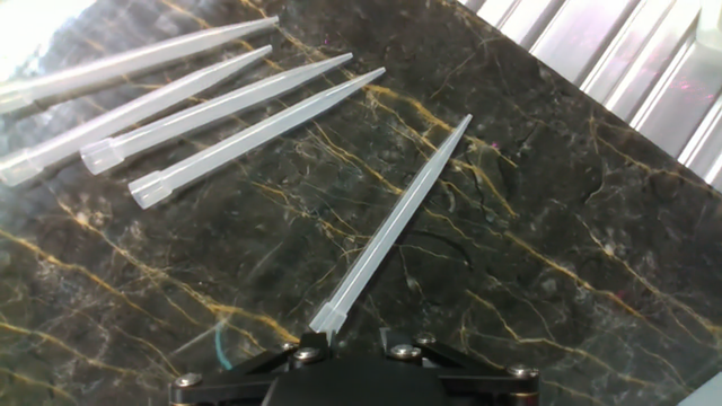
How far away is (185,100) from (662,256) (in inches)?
11.55

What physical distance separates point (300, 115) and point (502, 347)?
0.577ft

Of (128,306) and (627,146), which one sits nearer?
(128,306)

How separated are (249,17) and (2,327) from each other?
0.206 m

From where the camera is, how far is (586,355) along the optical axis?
30.2 cm

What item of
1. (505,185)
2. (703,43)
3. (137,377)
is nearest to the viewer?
(137,377)

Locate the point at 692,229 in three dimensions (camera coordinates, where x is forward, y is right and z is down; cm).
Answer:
(31.4, 20.1, 1.9)

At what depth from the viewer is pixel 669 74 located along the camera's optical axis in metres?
0.318

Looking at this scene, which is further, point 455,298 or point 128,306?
point 455,298

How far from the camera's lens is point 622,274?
12.09 inches

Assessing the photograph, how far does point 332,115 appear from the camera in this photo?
28.6 centimetres

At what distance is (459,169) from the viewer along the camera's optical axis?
0.296 metres

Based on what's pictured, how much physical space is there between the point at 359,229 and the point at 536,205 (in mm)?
106

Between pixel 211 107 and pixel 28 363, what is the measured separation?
0.161 meters

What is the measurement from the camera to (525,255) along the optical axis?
29.9cm

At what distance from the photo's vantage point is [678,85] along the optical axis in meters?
0.319

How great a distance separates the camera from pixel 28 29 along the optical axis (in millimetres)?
266

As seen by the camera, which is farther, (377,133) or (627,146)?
(627,146)

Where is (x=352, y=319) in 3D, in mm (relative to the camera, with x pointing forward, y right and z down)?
(284, -7, 68)

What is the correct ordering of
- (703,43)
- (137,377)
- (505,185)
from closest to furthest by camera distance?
1. (137,377)
2. (505,185)
3. (703,43)

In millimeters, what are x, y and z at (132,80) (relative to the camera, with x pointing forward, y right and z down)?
(272, -123, -62)

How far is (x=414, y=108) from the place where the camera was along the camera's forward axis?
0.293 metres

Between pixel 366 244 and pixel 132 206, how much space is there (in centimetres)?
12.6
